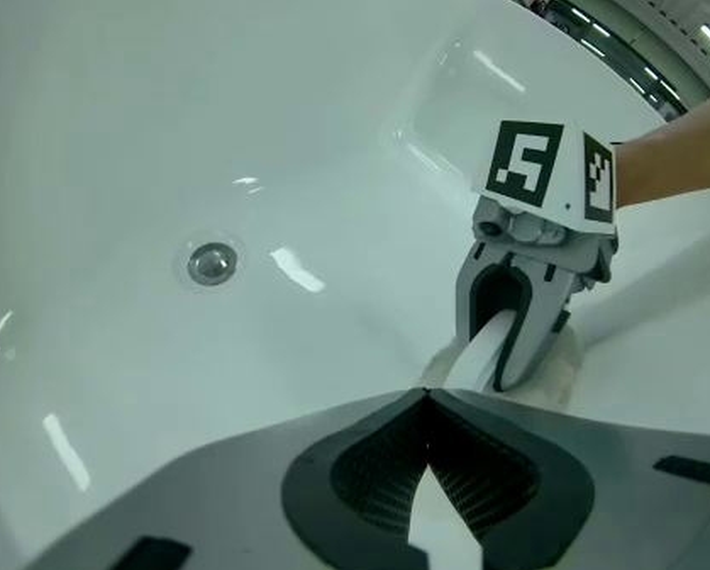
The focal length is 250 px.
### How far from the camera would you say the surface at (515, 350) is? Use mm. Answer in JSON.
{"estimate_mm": 152}

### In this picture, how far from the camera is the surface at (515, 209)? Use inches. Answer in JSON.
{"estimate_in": 5.4}

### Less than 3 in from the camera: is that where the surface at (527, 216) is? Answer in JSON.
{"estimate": false}

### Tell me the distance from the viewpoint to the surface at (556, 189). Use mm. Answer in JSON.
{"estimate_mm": 106}

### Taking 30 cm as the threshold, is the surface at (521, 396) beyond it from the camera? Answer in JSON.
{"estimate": false}

